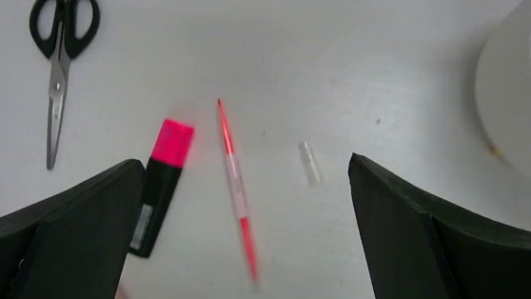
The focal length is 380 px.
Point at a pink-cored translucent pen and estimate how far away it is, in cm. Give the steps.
Location: (239, 195)
Edge pixels: (219, 99), (256, 283)
Size in pixels = √((256 - 219)² + (283 - 99)²) = 188 px
True size ≈ 14.1 cm
Depth = focal length × true size / size in pixels = 380 × 14.1 / 188 = 28.5 cm
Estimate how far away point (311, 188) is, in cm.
28.0
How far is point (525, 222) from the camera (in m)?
0.26
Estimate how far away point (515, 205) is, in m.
0.26
